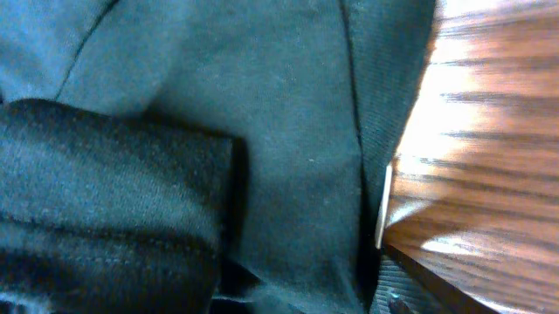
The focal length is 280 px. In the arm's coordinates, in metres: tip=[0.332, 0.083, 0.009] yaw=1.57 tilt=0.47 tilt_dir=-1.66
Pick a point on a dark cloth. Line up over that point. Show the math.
Dark cloth: pixel (286, 75)
Where the gripper would land: (276, 259)
Offset right in the image ≈ -0.003 m
Offset up in the image ≈ 0.058 m
Image right, in the arm's axes = (cos(yaw), sin(yaw)) = (cos(1.57), sin(1.57)) = (0.001, 1.000)
Image up, in the arm's axes = (-sin(yaw), cos(yaw)) = (-1.000, 0.001)
Move = offset right × image right + offset up × image up = -0.003 × (0.001, 1.000) + 0.058 × (-1.000, 0.001) = (-0.058, -0.003) m
Target = tip + move = (0.332, 0.083) + (-0.058, -0.003) = (0.274, 0.080) m
Distance to move = √((-0.058)² + (-0.003)²) = 0.058 m
Lined up already (within 0.02 m)? 0.058 ≥ 0.02, so no
